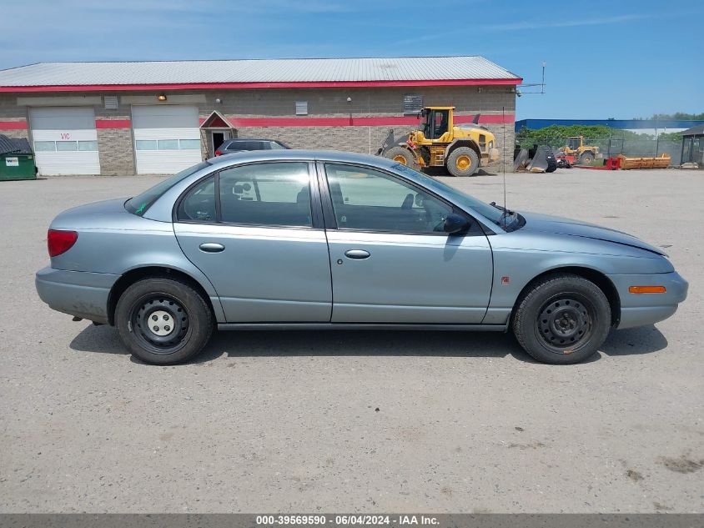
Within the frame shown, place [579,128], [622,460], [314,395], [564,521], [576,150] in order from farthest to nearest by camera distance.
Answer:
[579,128] → [576,150] → [314,395] → [622,460] → [564,521]

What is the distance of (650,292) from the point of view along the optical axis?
4240 mm

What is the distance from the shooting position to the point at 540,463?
119 inches

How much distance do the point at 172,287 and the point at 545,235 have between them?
2.82 m

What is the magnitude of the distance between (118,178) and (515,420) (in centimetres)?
2969

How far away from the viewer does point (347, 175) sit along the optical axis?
4336mm

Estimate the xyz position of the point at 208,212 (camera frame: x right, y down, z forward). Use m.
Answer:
(-1.09, -0.39, 4.25)

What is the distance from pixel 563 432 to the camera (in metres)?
3.32

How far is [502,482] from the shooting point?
286cm

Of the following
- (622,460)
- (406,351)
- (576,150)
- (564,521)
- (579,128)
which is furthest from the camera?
(579,128)

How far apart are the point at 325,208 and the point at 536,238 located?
62.9 inches

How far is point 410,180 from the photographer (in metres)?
4.30

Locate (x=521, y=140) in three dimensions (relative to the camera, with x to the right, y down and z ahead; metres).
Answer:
(14.97, -10.89, 49.57)

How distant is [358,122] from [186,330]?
88.3 feet

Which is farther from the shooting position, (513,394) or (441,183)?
(441,183)

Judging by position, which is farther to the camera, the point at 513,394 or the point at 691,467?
the point at 513,394

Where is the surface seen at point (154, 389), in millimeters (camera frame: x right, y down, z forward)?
(-1358, 867, 3868)

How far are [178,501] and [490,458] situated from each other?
1635mm

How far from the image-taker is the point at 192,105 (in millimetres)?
30134

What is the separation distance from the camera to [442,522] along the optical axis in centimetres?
258

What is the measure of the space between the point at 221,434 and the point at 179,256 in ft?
4.70

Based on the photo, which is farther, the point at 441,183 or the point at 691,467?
the point at 441,183

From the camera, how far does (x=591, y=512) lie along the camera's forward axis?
2.63 metres
